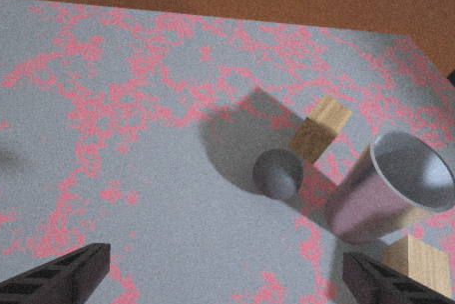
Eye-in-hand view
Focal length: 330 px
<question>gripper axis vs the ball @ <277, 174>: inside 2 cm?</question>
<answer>no</answer>
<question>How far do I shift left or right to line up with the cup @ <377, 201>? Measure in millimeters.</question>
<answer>It comes to 102 mm right.</answer>
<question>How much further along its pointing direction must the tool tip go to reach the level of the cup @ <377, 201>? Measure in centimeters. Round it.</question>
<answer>10 cm along the approach axis.</answer>
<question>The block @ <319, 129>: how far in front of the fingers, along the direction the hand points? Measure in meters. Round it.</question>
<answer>About 0.17 m.</answer>
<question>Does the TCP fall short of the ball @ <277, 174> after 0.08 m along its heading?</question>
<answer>yes</answer>
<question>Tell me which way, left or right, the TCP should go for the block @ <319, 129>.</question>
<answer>Right.</answer>
